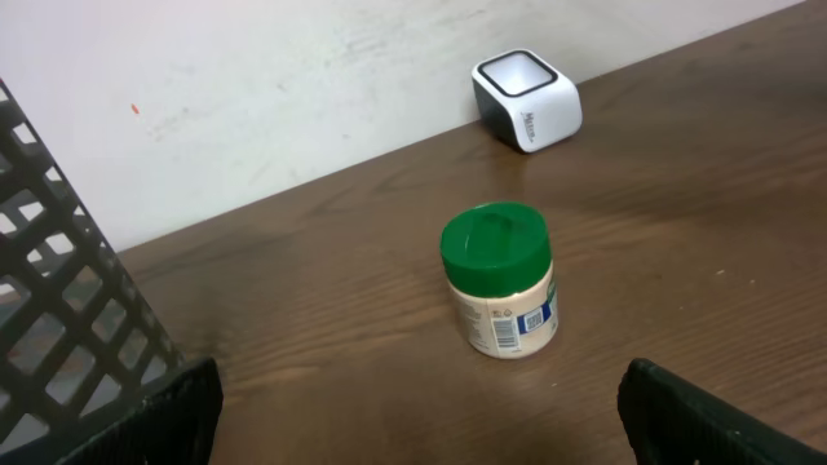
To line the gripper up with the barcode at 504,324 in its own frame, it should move 5.4cm to the right and 9.1cm down.
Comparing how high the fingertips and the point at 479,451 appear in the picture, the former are higher.
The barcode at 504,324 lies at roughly 25.6cm from the camera.
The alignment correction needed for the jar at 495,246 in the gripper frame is 4.7cm to the right and 4.3cm down.
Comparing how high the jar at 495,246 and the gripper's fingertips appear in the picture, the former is higher.
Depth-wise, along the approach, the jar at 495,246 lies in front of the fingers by 14.8cm.
